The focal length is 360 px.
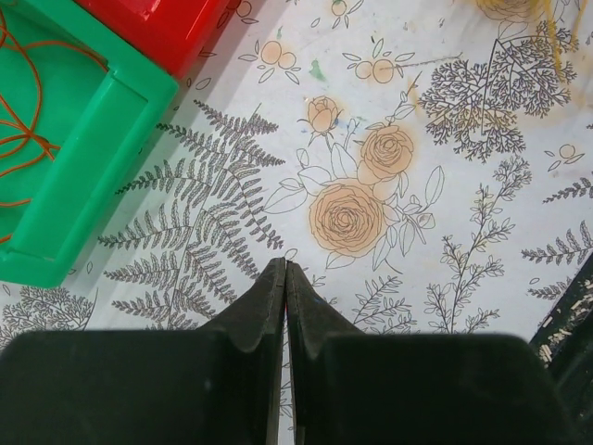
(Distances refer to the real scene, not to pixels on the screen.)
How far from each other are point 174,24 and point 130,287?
13.8cm

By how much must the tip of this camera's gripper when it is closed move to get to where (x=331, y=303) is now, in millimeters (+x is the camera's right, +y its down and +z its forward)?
(24, 23, 45)

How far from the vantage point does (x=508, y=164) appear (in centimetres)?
18.6

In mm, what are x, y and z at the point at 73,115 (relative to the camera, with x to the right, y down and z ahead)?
(-123, -63, 205)

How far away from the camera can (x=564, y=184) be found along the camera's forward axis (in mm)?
183

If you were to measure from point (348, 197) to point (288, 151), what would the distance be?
0.040 meters

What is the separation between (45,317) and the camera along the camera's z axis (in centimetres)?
21.0

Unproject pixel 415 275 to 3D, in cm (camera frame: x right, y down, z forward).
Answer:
(6.6, 2.6, 19.0)

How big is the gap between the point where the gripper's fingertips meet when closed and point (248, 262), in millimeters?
53

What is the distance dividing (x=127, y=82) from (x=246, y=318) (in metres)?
0.128

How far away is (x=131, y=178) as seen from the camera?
8.06 inches

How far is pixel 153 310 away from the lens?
204mm

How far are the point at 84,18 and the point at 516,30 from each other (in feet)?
0.666

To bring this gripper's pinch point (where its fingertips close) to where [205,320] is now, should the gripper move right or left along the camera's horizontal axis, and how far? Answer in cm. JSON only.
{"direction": "left", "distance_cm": 4.5}

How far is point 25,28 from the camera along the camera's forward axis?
0.204m

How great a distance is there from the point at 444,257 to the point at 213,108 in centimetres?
14.8

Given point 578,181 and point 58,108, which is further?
point 58,108

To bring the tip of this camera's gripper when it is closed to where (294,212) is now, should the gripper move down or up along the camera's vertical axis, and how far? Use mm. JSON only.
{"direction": "up", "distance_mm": 25}

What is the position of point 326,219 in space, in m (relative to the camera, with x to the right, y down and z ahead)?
(0.020, -0.004, 0.194)

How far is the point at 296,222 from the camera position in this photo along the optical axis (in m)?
0.196

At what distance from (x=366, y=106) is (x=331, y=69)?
28 mm

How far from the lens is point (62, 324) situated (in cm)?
20.9

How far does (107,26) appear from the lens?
0.483 feet
